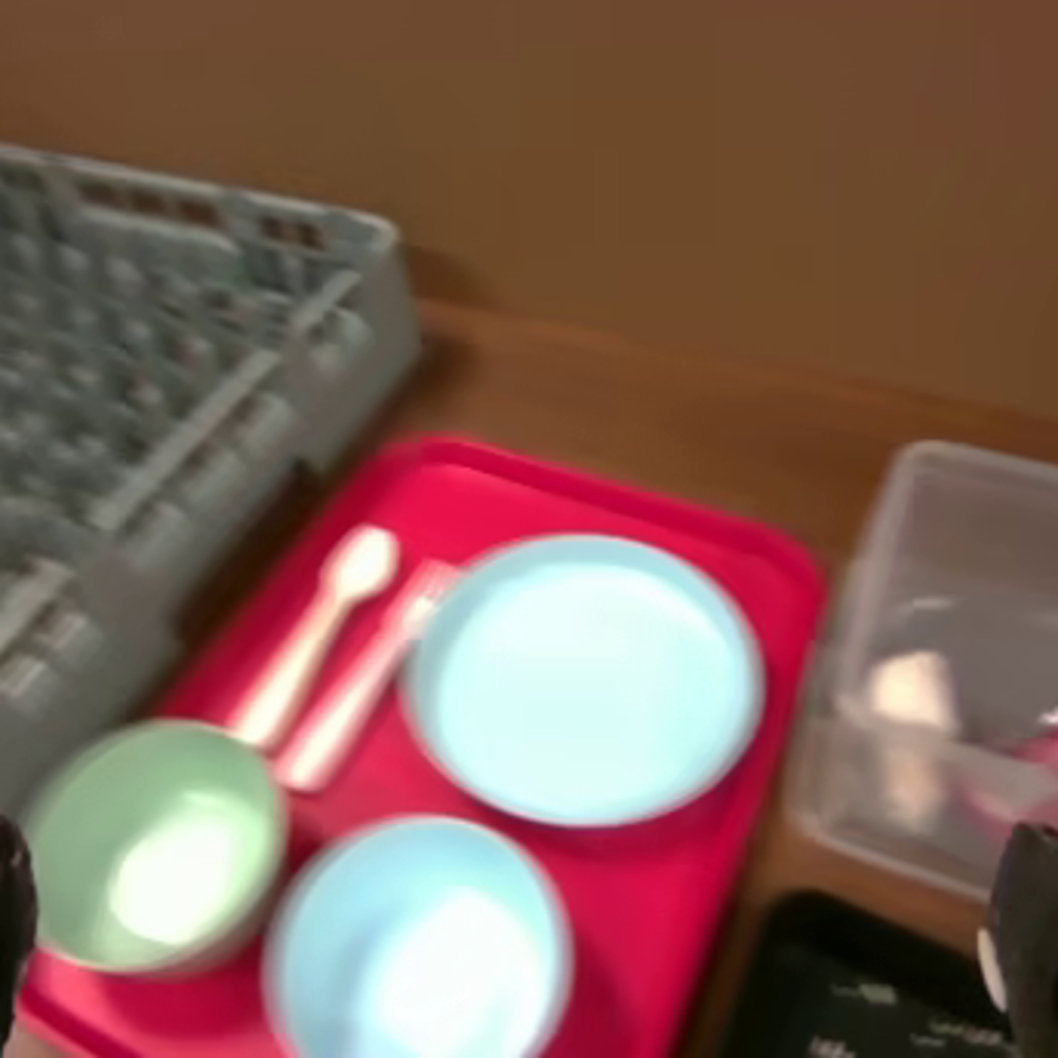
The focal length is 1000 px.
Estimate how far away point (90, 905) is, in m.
0.46
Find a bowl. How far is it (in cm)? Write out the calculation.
Location: (419, 948)
Endpoints: (272, 938), (570, 938)
Size in the image = 570 - 272 = 298 px
Physical size ≈ 12.6 cm
Depth = focal length × physical size / size in the image = 1000 × 12.6 / 298 = 42.3 cm
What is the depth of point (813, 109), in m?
0.59
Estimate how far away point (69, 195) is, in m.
0.81
